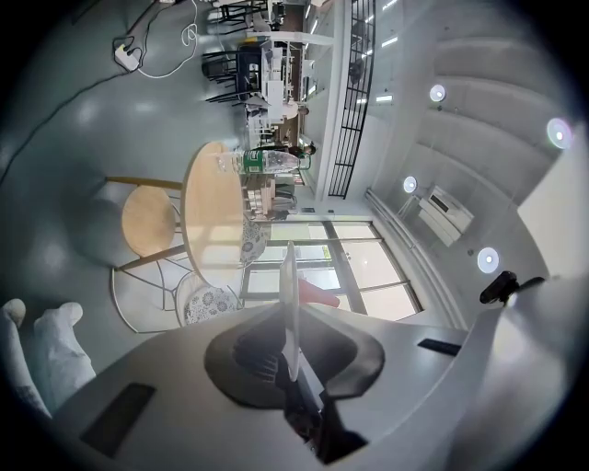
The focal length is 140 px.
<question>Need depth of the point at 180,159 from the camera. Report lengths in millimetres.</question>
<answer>1048 mm.</answer>
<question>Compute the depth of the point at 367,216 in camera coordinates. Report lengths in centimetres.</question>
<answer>420.9 cm.</answer>
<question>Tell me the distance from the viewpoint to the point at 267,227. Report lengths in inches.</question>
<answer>155.6 in.</answer>
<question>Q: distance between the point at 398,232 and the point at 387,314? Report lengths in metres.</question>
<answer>2.266 m.</answer>
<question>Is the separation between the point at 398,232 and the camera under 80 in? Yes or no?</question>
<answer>No.</answer>
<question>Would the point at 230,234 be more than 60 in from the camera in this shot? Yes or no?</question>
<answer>No.</answer>
